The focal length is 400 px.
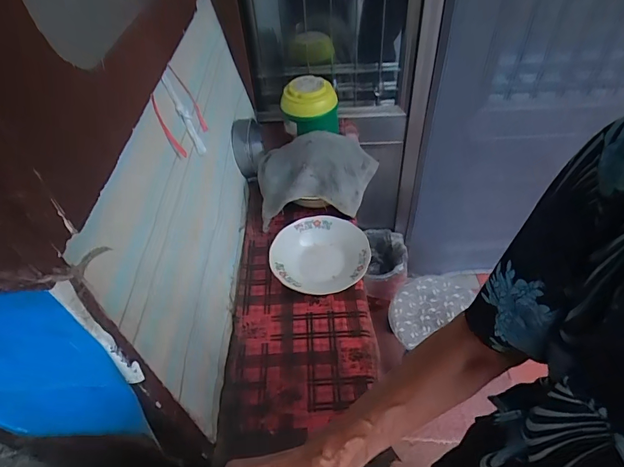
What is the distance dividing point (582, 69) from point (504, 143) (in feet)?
0.853

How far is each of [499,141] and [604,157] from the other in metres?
1.052

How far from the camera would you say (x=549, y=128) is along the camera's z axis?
1.170 meters

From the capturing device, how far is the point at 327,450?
0.326 m

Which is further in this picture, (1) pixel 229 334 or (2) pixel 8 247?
(1) pixel 229 334

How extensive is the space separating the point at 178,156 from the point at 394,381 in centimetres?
45.4

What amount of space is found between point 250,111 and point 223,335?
0.880 meters

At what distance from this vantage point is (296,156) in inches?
34.53

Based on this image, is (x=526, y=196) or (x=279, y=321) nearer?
(x=279, y=321)

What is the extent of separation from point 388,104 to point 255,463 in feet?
3.544

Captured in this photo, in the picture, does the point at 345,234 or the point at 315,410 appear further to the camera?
the point at 345,234

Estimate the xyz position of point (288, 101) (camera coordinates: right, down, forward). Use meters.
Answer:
(-0.057, -0.323, 0.986)

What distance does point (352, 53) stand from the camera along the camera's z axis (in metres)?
1.298

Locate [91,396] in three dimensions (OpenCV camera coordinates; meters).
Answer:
(-0.207, 0.153, 0.377)

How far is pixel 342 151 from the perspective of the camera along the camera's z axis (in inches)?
34.33

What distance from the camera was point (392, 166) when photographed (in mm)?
1330

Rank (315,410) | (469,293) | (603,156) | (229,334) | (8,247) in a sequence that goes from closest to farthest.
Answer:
(8,247) < (603,156) < (315,410) < (229,334) < (469,293)

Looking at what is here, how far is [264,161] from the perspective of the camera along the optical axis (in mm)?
974

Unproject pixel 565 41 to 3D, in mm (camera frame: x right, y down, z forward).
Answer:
(667, -505, 1060)

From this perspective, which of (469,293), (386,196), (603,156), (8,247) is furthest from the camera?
(386,196)

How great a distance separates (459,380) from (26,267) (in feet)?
1.249

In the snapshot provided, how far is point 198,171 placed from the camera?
68.0 cm

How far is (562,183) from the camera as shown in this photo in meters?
0.282
